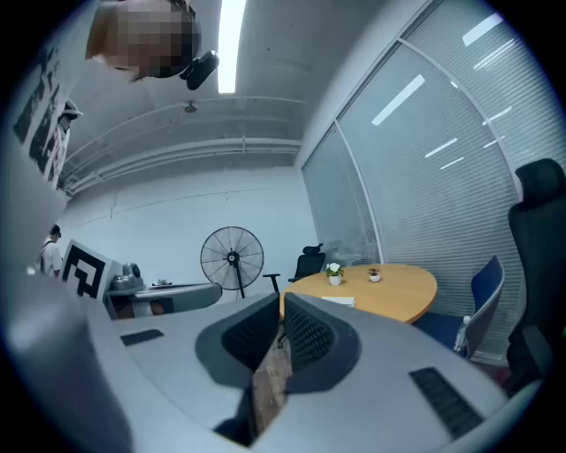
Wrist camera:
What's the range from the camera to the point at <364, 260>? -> roughly 129 centimetres
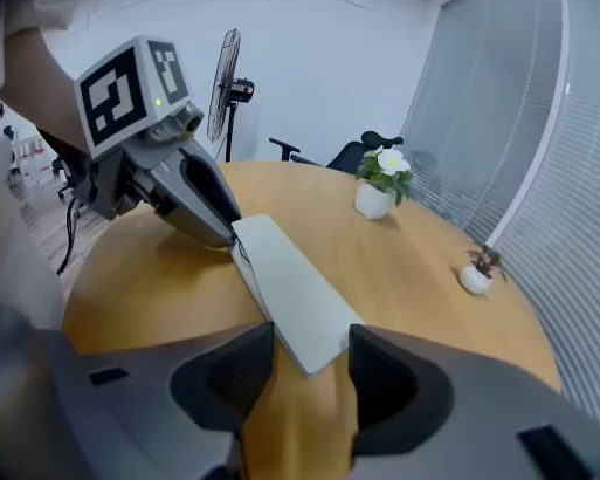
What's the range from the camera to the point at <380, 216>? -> roughly 37 centimetres
